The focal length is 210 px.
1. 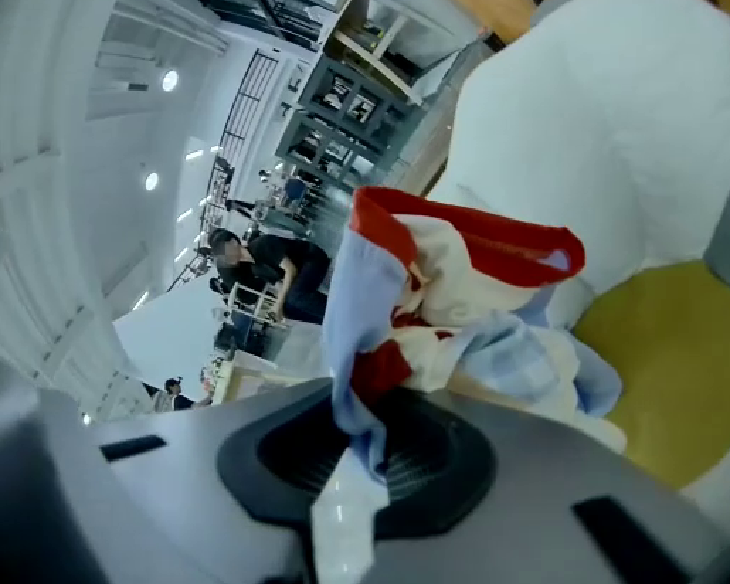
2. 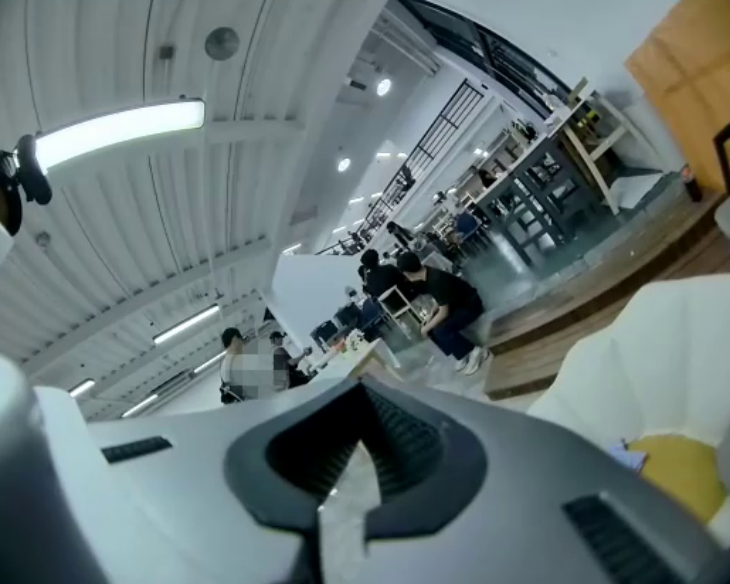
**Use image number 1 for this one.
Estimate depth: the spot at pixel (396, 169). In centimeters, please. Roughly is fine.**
Somewhere near 99 centimeters.

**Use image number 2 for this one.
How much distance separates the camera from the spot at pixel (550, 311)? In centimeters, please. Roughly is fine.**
Estimated at 91 centimeters.

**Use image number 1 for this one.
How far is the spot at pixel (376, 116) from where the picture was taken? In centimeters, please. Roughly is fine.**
Around 113 centimeters.

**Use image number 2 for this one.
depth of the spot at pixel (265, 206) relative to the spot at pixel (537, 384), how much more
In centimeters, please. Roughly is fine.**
The gap is 134 centimeters.

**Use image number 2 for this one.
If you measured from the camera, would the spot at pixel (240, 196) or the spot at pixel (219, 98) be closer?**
The spot at pixel (219, 98) is nearer.

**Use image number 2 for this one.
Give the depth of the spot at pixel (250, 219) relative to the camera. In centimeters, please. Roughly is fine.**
Maybe 211 centimeters.

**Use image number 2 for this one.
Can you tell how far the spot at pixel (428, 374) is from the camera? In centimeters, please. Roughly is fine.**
That's 179 centimeters.

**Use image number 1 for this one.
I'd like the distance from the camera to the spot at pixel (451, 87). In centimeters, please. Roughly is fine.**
Maybe 72 centimeters.

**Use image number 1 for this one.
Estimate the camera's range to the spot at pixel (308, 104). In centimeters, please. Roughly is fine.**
Maybe 99 centimeters.

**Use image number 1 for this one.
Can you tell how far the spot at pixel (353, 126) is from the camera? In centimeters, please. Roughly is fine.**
Depth: 115 centimeters.

